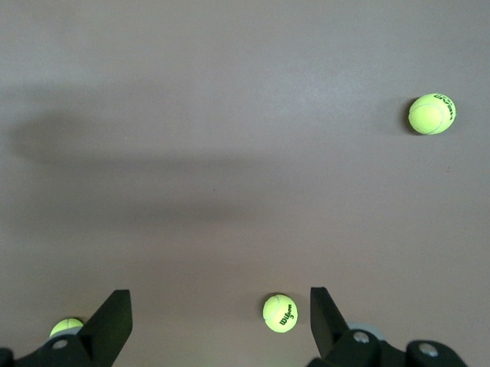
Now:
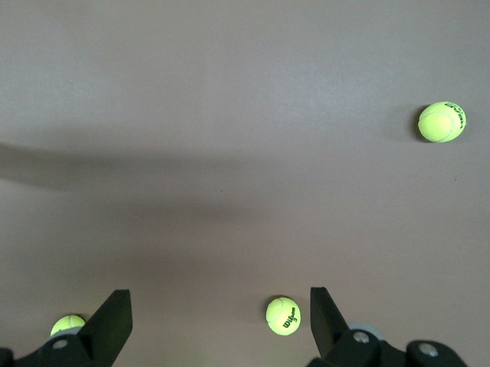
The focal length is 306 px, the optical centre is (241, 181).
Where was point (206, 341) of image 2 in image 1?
[204, 340]
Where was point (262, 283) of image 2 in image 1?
[259, 281]
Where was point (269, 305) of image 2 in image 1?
[266, 302]
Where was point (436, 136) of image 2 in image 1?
[426, 128]
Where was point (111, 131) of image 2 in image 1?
[103, 134]
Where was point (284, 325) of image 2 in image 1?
[281, 322]
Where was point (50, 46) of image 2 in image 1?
[38, 51]
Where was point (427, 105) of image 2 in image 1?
[416, 98]
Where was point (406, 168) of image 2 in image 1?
[398, 162]
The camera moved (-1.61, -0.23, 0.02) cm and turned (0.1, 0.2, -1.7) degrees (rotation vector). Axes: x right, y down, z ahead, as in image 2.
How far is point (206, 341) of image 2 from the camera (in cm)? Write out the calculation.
Match in image 1: (204, 340)
Lens distortion: small
With the camera's turn undone = (204, 340) rotated by (-0.1, -0.2, 1.7) degrees = (198, 340)
Shift in x = 198 − 206 = -8 px, too small to triangulate
Estimated depth ≈ 67.3 cm
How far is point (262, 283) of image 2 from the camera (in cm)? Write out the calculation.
Match in image 1: (259, 281)
Lens distortion: small
With the camera's turn undone = (259, 281) rotated by (-0.1, -0.2, 1.7) degrees = (255, 282)
Shift in x = 255 − 262 = -7 px, too small to triangulate
Estimated depth ≈ 63.3 cm
